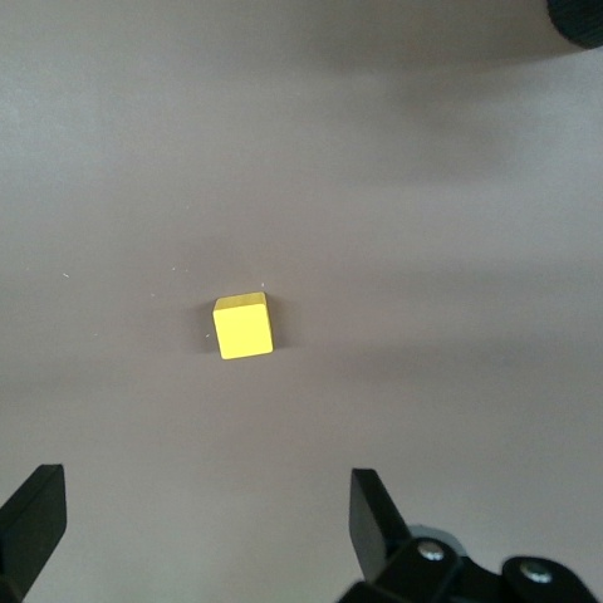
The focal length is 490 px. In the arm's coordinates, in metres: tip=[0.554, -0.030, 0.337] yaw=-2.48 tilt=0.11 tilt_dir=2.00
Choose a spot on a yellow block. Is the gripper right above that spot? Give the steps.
Yellow block: at (239, 314)
Where the gripper would land: (239, 286)
Gap right in the image ≈ 0.002 m
Gap up in the image ≈ -0.015 m
Image right, in the arm's axes = (cos(yaw), sin(yaw)) = (cos(-2.48), sin(-2.48)) = (-0.789, -0.614)
Image up, in the arm's axes = (-sin(yaw), cos(yaw)) = (0.614, -0.789)
Move = gap right * image right + gap up * image up = 0.002 * (-0.789, -0.614) + (-0.015) * (0.614, -0.789) = (-0.011, 0.011) m
Target = tip + move = (0.554, -0.030) + (-0.011, 0.011) = (0.543, -0.019) m
Length of the move = sqrt((-0.011)^2 + 0.011^2) = 0.016 m
Lined up (within 0.02 m)? 0.016 < 0.02, so yes
